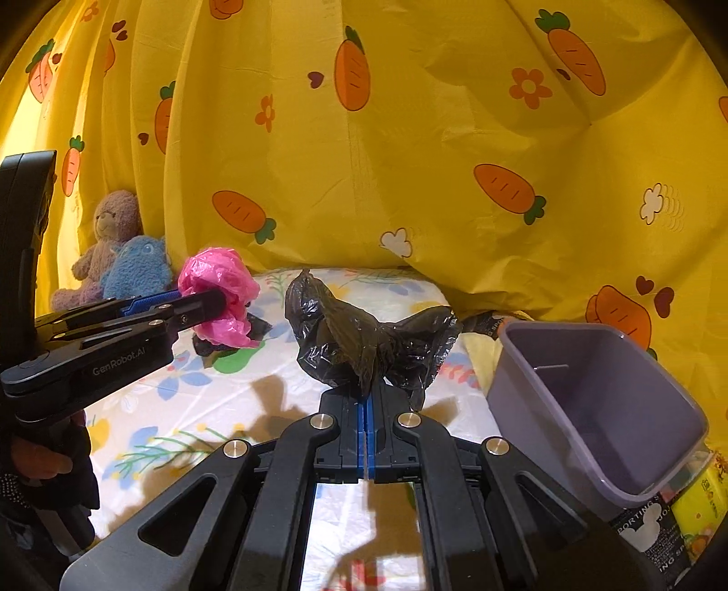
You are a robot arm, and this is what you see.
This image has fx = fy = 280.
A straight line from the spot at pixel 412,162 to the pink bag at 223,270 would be 16.4 inches long.
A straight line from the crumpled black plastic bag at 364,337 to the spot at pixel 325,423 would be 1.6 inches long.
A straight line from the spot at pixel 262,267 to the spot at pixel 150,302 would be 19.4 inches long.
